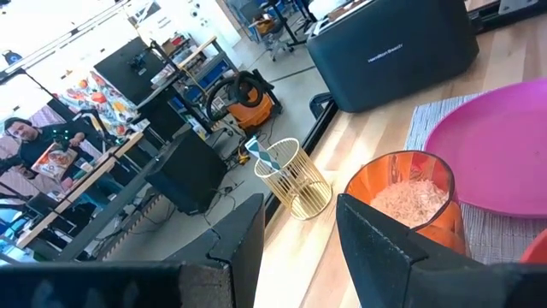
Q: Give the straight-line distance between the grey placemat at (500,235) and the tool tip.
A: 10.1 inches
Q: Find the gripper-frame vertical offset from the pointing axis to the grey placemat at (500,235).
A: down 4.0 inches
